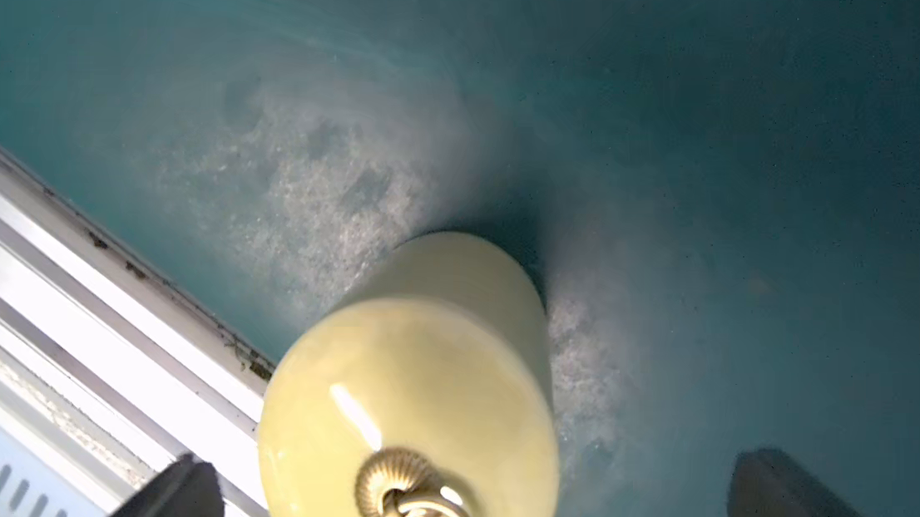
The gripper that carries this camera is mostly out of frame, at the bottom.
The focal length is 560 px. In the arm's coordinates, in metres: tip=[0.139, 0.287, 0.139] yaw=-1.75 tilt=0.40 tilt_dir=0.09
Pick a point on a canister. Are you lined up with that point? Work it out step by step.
Canister: at (411, 401)
Spot straight below the gripper: (487, 397)
Offset right in the picture: about -0.018 m
Offset up in the picture: about 0.000 m
Picture right, in the arm's axes = (cos(yaw), sin(yaw)) = (cos(-1.75), sin(-1.75)) = (-0.178, -0.984)
Picture up, in the arm's axes = (-sin(yaw), cos(yaw)) = (0.984, -0.178)
Move = offset right * picture right + offset up * picture up = -0.018 * (-0.178, -0.984) + 0.000 * (0.984, -0.178) = (0.003, 0.018) m
Goal = tip + move = (0.139, 0.287) + (0.003, 0.018) = (0.142, 0.305) m
Length of the move = sqrt(0.003^2 + 0.018^2) = 0.018 m
Lined up (within 0.02 m)? 0.018 < 0.02, so yes
